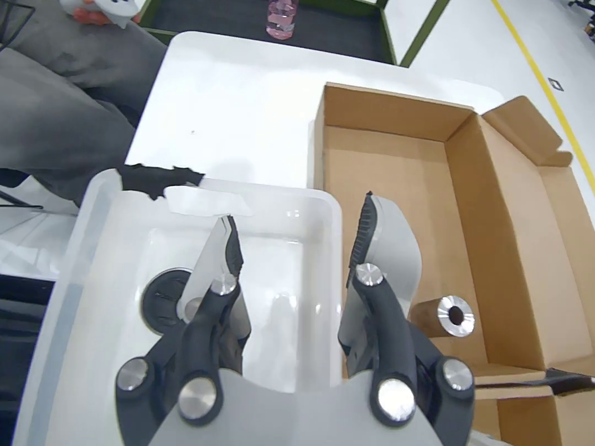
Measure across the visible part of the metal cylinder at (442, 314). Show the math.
Physical size ~ 3.7 cm
Edge pixels: (442, 297), (442, 336)
Apparent size = 336 - 297 = 39 px
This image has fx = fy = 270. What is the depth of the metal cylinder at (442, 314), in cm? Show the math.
Depth = focal length * physical size / apparent size = 270 * 3.7 / 39 = 25.6 cm
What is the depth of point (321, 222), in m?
0.250
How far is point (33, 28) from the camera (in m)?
0.418
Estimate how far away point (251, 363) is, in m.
0.256
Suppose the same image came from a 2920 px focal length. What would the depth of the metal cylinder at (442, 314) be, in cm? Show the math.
Depth = focal length * physical size / apparent size = 2920 * 3.7 / 39 = 277.0 cm
